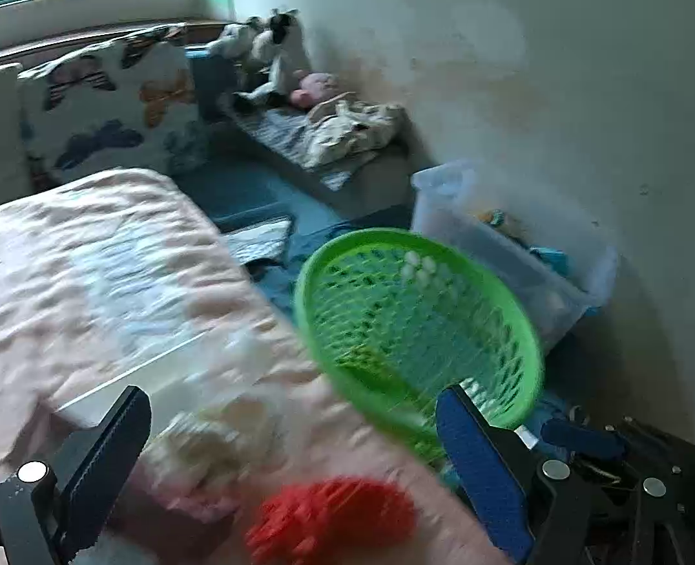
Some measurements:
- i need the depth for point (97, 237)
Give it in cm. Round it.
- Maybe 38 cm.
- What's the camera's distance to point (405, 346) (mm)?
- It's roughly 564 mm from the lens.
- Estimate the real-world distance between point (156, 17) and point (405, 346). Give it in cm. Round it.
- Close to 190 cm.
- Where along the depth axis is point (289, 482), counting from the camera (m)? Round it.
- Roughly 0.24 m.
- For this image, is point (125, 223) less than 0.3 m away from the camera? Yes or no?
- No
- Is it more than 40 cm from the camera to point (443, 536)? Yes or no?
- No
